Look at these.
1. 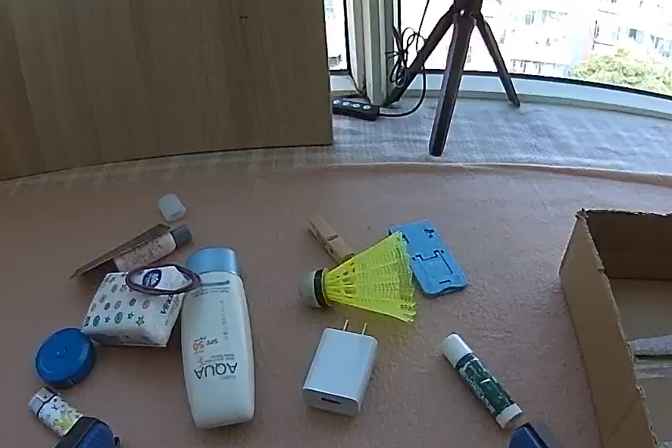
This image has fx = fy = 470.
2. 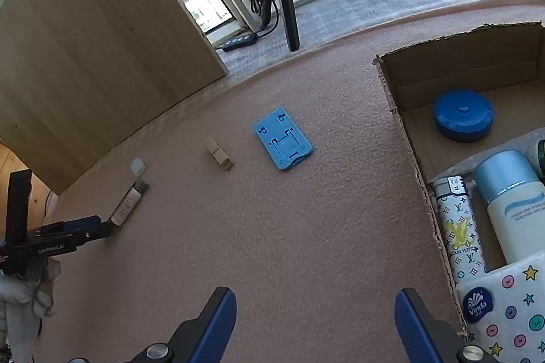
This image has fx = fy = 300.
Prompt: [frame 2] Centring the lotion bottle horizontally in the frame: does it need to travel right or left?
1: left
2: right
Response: 1

